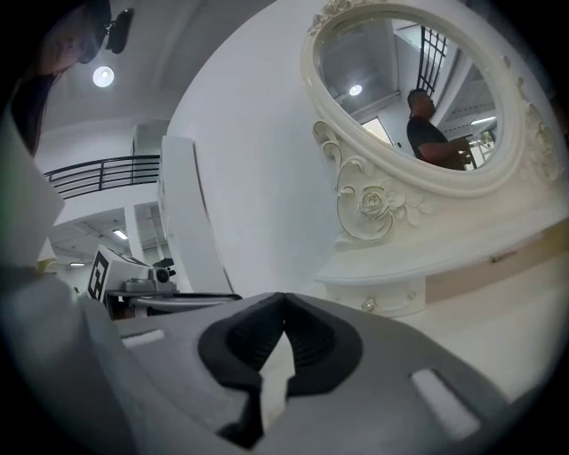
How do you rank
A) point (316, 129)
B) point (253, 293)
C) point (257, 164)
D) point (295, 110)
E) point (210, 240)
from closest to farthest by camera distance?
point (316, 129) → point (295, 110) → point (257, 164) → point (253, 293) → point (210, 240)

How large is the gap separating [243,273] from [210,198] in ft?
1.737

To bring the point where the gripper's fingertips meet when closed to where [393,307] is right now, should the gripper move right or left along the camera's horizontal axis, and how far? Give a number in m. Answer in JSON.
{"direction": "right", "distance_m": 0.178}

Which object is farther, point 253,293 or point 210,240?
point 210,240

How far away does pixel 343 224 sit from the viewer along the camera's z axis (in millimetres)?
298

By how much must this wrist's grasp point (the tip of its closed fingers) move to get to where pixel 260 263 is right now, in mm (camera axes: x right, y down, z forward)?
(-104, 111, 486)

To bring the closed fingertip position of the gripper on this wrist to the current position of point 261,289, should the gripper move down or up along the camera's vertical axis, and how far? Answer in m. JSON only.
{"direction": "down", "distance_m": 0.257}

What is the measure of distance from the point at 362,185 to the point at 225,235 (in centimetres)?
73.4

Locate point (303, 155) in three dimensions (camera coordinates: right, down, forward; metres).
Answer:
(0.054, -0.216, 0.368)

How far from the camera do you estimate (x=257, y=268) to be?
2.026ft

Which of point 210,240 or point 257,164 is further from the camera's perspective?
point 210,240

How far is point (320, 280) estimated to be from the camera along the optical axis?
0.226 metres

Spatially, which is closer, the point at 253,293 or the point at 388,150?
the point at 388,150

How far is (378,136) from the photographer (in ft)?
0.737

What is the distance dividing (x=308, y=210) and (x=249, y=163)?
333 mm

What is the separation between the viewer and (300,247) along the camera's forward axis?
17.32 inches

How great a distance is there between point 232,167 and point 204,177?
0.397 m

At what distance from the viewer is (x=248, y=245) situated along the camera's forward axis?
2.053 feet

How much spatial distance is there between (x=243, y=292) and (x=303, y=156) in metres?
0.804

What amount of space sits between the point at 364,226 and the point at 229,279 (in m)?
0.883

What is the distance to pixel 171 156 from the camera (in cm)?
72.9

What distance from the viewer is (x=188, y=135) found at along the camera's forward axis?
0.986 m

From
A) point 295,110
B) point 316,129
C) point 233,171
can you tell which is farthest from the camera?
point 233,171

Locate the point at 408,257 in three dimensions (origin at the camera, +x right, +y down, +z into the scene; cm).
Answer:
(19.8, 4.8, 16.8)

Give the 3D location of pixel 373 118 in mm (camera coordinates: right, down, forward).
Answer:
(204, -252, 224)

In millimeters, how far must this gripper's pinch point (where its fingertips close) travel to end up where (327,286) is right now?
155

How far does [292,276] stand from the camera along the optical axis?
1.599 ft
